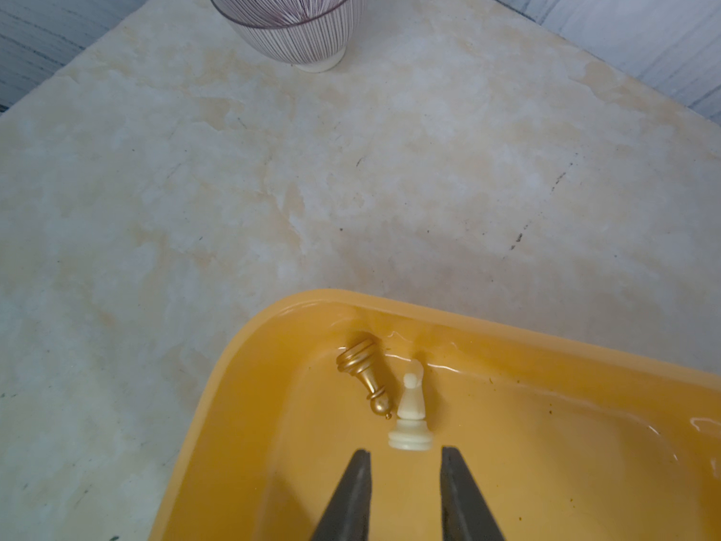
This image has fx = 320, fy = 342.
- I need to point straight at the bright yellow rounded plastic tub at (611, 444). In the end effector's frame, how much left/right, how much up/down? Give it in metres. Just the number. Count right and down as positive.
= (0.108, 0.068)
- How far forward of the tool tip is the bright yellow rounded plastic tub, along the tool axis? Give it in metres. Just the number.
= 0.052
